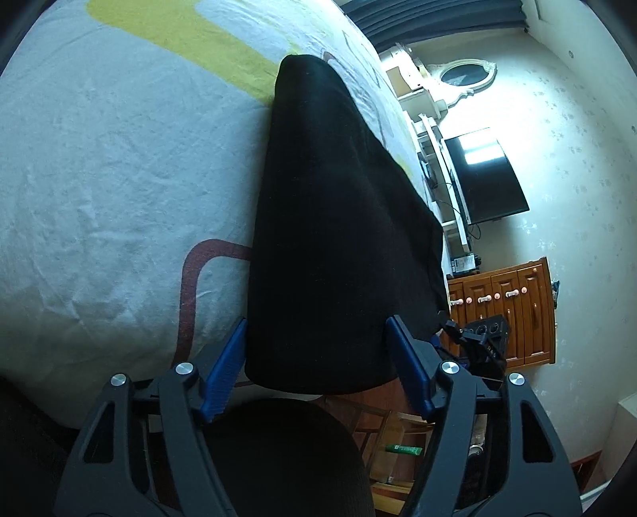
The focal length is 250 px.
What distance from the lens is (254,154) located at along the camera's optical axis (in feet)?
0.510

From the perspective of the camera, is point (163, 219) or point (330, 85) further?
point (330, 85)

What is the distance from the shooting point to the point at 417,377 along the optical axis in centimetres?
7.8

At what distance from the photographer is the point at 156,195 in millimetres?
98

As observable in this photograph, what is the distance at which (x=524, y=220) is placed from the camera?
4.623 feet

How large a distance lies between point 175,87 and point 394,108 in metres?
0.858

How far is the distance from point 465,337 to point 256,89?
1.102ft

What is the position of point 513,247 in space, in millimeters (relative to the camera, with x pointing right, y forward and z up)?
(1499, 1443, 70)

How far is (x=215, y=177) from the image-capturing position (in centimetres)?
12.8

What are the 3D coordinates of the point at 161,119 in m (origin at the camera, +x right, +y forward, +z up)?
(-0.087, 0.100, 0.077)

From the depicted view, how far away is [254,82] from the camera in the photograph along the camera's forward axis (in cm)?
16.3

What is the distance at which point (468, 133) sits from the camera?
165.9 centimetres

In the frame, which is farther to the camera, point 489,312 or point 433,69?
point 433,69

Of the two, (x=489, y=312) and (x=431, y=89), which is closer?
(x=489, y=312)

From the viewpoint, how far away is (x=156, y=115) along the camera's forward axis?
9.7 cm

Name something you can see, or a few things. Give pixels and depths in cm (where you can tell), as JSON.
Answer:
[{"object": "mirror", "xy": [466, 77]}, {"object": "television", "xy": [485, 175], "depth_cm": 149.2}, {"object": "black pants", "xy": [334, 239], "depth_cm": 12.2}]

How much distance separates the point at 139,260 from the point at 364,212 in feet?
0.389
